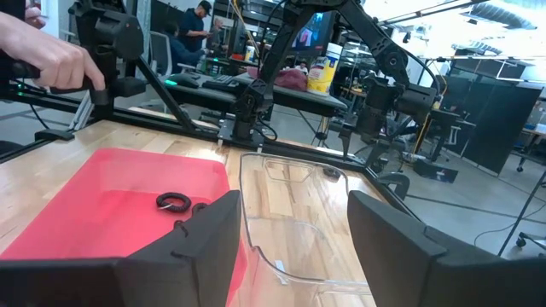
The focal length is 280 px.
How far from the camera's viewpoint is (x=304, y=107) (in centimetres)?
109.2

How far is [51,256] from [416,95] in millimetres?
649

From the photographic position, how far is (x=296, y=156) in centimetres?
79.2

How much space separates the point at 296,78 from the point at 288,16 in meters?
0.499

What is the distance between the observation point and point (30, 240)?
0.755 feet

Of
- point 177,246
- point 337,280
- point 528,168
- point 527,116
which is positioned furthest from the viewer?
point 528,168

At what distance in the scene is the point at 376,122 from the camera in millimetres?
622

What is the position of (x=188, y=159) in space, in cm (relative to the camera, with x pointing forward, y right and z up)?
(44.1, -12.9, -0.6)

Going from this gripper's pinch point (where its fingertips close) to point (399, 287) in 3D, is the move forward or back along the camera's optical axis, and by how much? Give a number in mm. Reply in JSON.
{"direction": "back", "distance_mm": 37}

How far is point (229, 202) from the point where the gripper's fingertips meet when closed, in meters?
0.030

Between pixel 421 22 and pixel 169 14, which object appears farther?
pixel 421 22

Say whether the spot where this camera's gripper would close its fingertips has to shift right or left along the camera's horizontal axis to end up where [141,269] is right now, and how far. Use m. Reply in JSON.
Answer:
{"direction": "left", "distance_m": 0.028}

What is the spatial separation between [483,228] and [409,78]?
3.014 meters

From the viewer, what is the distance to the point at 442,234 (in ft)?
0.228

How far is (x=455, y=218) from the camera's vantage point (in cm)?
285.6

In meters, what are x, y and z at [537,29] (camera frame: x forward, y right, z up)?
(4.163, 4.045, 1.914)

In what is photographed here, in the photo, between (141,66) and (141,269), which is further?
(141,66)

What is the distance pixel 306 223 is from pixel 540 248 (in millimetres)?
3357

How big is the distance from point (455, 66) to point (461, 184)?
204.4cm

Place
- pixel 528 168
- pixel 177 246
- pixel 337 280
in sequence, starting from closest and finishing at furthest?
pixel 177 246 < pixel 337 280 < pixel 528 168

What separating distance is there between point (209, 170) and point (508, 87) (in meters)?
5.630

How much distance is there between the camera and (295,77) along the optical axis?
1131mm

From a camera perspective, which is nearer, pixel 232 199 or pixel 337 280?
pixel 232 199

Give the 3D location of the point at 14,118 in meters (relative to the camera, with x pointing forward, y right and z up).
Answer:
(0.659, -0.615, 0.091)

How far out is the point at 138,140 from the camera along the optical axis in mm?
638

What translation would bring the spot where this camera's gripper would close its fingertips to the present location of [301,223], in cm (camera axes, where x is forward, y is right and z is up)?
(36.0, 4.3, -9.7)

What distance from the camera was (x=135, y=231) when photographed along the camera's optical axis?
0.352 m
